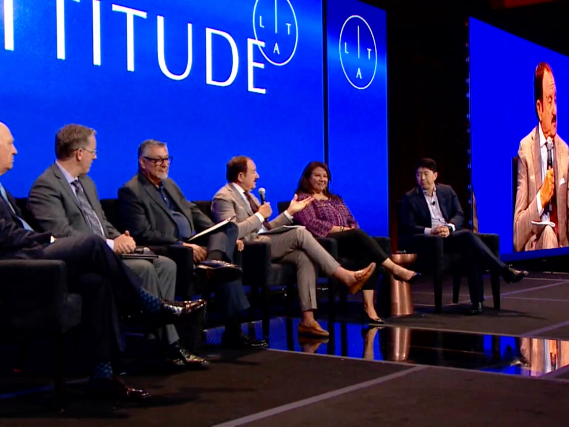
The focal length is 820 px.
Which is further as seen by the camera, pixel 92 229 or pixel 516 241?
pixel 516 241

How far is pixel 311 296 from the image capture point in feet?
15.9

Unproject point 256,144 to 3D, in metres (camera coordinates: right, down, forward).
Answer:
(-0.21, -0.51, 6.10)

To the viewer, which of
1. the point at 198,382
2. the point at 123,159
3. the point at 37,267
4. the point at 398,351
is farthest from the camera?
the point at 123,159

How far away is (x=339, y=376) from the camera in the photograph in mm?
3578

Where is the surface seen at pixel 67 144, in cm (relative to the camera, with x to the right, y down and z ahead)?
(-98, -31, 368)

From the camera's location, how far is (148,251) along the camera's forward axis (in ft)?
12.6

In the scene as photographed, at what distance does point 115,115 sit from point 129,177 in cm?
39

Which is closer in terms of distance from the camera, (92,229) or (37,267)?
(37,267)

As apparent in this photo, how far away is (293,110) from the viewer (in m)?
6.50

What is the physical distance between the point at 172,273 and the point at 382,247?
6.49 ft

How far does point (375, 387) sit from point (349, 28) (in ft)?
15.0

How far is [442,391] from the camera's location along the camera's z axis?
3.24m

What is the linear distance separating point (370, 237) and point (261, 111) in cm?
152

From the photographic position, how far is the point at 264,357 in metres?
4.07

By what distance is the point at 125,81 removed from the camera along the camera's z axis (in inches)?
198

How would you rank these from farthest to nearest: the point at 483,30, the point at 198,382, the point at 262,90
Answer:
the point at 483,30, the point at 262,90, the point at 198,382

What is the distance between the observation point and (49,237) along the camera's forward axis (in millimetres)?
3238

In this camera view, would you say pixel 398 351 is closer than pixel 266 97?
Yes

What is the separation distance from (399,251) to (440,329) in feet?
3.21

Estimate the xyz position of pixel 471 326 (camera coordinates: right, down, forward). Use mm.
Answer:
(1138, 691, 5076)

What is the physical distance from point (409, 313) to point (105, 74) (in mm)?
2541

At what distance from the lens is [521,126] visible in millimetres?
10071
